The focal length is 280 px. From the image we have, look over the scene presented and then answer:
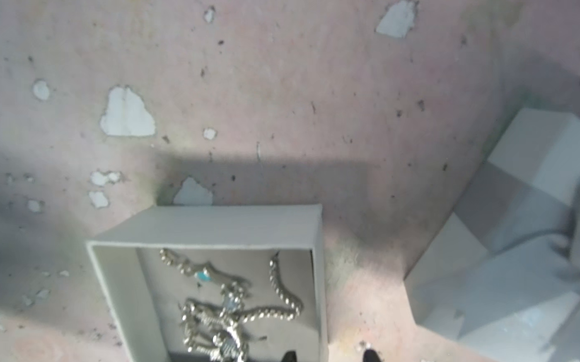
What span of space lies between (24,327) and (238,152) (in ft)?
0.502

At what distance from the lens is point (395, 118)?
96 millimetres

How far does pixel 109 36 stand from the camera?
10.8 centimetres

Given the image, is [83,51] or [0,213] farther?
[0,213]

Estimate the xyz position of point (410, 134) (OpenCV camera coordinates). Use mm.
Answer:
(43, -15, 96)

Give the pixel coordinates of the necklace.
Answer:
(219, 319)

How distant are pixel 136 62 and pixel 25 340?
157 mm

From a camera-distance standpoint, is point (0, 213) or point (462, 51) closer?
point (462, 51)

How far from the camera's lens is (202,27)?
0.330ft

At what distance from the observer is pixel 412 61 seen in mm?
90

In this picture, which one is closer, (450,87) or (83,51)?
(450,87)

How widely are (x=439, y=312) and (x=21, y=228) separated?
0.586 ft

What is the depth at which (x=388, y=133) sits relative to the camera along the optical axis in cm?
9.8

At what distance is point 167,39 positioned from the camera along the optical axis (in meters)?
0.104

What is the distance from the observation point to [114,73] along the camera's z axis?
111 mm

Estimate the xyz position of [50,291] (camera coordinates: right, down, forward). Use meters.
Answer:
(-0.116, 0.051, 0.149)

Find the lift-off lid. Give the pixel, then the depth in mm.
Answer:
(567, 273), 75 mm

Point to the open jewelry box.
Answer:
(207,226)

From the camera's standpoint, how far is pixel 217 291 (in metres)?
0.126

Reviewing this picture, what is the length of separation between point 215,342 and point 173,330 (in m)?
0.021
